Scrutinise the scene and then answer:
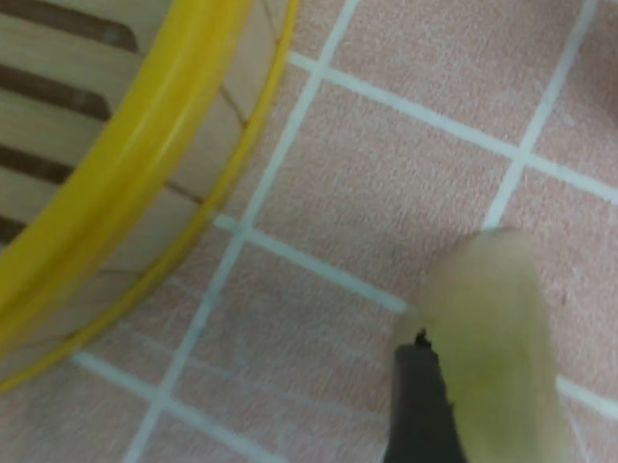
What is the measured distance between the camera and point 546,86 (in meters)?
0.176

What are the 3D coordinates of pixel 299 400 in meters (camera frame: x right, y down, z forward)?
(-0.002, 0.039, 0.169)

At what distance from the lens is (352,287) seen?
0.172 metres

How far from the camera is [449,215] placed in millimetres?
174

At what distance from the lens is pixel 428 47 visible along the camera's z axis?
0.589 ft

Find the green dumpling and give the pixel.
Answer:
(491, 370)

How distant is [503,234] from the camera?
168 mm

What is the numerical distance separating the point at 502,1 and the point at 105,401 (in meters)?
0.136

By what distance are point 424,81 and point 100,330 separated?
9.8cm

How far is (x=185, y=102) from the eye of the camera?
0.372 ft

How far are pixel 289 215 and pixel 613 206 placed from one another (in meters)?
0.075

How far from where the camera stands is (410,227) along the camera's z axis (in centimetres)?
17.4

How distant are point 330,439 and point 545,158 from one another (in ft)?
0.269

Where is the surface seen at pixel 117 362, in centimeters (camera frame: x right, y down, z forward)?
(-4.6, 3.1, 17.3)

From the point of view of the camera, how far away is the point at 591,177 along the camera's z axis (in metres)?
0.173
